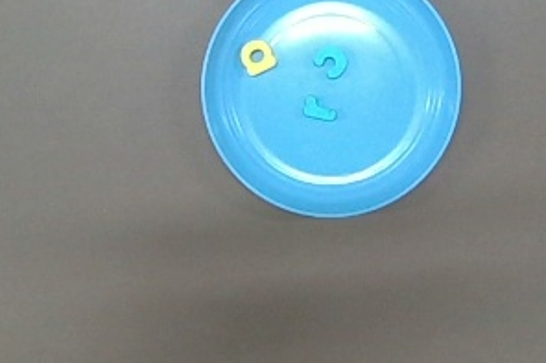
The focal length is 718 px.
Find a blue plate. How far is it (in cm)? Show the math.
Location: (385, 146)
Edges: (200, 87), (462, 87)
Span in pixels = 462 - 200 = 262 px
Actual span ~ 19.9 cm
Distance from the camera = focal length * actual span / span in pixels = 718 * 19.9 / 262 = 54.5 cm
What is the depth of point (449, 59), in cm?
53.9
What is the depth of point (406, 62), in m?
0.556
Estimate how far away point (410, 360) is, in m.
0.595
